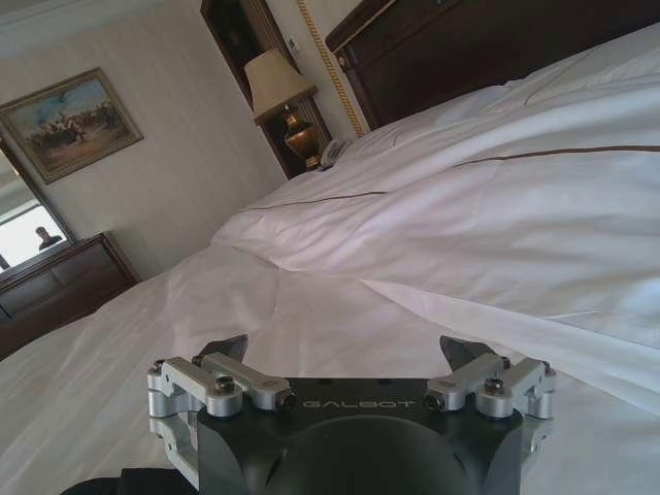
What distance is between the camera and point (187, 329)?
0.724 metres

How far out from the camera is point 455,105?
1310mm

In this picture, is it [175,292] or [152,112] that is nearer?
[175,292]

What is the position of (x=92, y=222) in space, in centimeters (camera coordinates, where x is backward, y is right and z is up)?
(-316.2, -183.3, 22.9)

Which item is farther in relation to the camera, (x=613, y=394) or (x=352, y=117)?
(x=352, y=117)

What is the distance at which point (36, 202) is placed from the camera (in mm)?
2973

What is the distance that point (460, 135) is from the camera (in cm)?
59.4

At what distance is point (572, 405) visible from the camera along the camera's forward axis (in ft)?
0.819

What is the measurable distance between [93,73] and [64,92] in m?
0.255

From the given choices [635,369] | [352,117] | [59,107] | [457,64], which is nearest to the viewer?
[635,369]

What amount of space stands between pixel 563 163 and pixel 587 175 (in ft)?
0.104

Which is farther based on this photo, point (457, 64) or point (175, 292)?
point (457, 64)

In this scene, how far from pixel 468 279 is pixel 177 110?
137.56 inches

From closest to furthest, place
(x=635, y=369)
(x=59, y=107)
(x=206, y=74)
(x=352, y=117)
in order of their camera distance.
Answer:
1. (x=635, y=369)
2. (x=352, y=117)
3. (x=59, y=107)
4. (x=206, y=74)

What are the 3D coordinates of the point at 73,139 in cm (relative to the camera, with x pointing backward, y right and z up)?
(-305.8, -191.9, 85.2)

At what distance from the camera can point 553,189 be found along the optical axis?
35.1 cm

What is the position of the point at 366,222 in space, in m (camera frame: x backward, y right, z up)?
(-0.556, 0.057, 0.040)

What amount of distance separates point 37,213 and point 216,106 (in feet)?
5.297

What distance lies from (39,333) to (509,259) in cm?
315.1

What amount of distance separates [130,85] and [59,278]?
1607mm

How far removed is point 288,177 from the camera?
367.7 centimetres

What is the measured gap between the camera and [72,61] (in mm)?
3026

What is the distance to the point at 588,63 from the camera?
86.2 centimetres
